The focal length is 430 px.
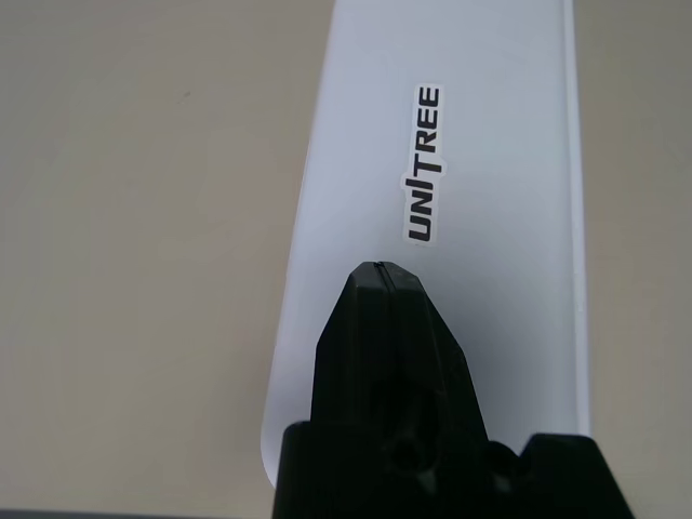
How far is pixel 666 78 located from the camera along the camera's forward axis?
0.447ft

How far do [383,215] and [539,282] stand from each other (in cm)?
5.2

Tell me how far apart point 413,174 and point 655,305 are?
3.15 inches

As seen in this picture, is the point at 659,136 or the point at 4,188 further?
the point at 4,188

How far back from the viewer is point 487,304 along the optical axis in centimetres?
12.7

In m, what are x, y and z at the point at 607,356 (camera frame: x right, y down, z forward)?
(0.073, 0.026, 0.118)

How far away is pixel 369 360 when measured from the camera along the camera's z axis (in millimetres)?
78

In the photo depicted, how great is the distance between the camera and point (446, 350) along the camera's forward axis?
0.280 feet

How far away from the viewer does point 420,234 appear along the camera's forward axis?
13.6cm

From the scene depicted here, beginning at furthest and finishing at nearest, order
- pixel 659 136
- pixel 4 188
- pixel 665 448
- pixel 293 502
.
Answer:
pixel 4 188 → pixel 659 136 → pixel 665 448 → pixel 293 502

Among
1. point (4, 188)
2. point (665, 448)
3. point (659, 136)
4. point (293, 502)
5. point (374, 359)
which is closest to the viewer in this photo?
point (293, 502)

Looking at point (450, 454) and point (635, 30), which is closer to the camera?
point (450, 454)

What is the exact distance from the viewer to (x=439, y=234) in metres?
0.135

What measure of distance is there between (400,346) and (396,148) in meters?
0.086

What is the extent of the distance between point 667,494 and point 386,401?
0.085 m

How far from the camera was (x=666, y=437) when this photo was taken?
0.108 m

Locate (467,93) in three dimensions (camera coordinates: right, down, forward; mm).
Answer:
(43, -60, 151)

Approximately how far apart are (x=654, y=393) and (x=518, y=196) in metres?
0.067

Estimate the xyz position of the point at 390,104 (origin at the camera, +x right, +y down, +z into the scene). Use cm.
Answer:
(1.6, -5.6, 15.3)

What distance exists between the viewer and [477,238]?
134 mm

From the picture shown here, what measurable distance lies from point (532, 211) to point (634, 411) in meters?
0.063

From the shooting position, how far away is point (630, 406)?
113mm

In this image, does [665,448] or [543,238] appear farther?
[543,238]
